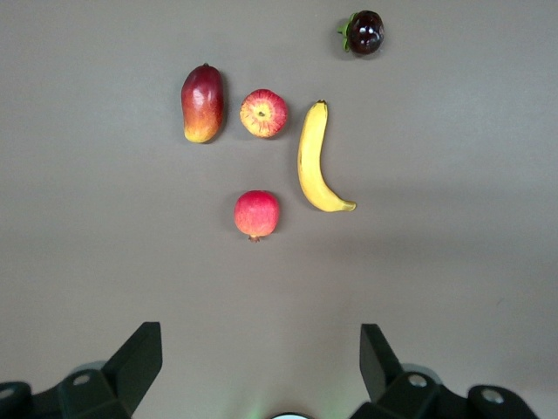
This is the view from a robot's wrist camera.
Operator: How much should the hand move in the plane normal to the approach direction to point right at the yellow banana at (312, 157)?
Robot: right 6.0 cm; up 11.9 cm
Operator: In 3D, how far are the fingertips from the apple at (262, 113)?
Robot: about 41.3 cm
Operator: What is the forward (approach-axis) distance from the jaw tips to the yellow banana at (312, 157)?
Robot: about 40.2 cm
